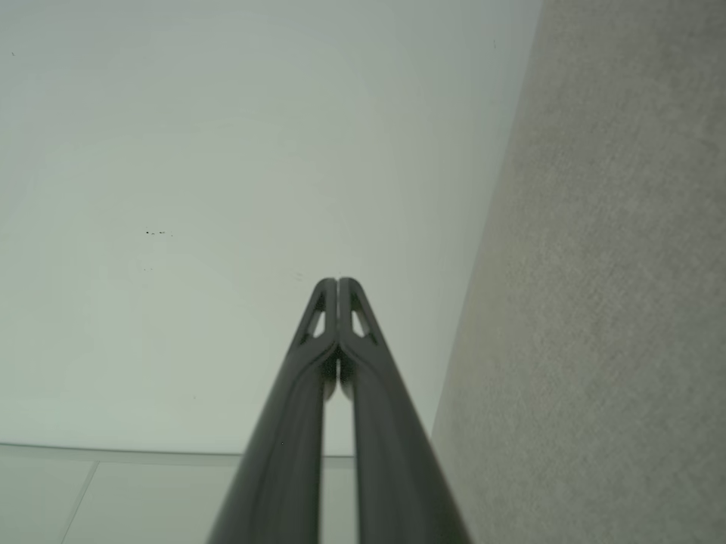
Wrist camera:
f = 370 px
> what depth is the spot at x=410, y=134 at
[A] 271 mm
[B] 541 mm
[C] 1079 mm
B
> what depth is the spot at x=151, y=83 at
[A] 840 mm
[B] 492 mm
B
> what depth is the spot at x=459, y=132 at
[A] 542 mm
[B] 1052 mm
A
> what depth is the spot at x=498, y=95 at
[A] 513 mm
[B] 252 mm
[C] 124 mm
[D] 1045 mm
A
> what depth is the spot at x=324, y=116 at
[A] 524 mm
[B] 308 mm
A
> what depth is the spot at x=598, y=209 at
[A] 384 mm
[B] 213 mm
B
